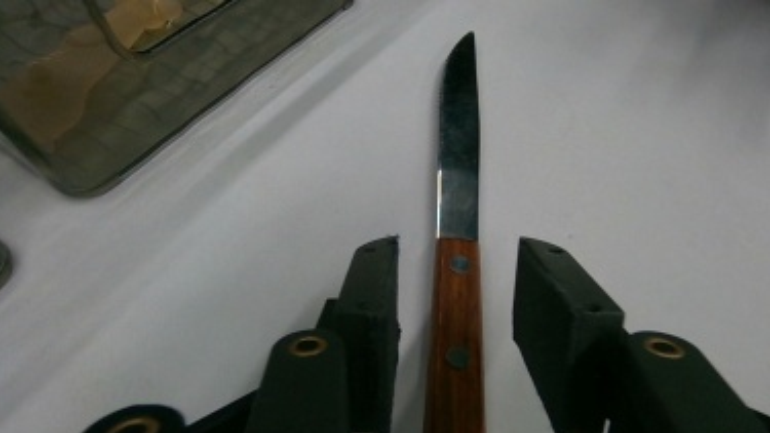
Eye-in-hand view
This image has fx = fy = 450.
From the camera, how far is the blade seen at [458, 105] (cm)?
Its depth is about 17.0 centimetres.
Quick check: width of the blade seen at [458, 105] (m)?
Close to 0.013 metres.
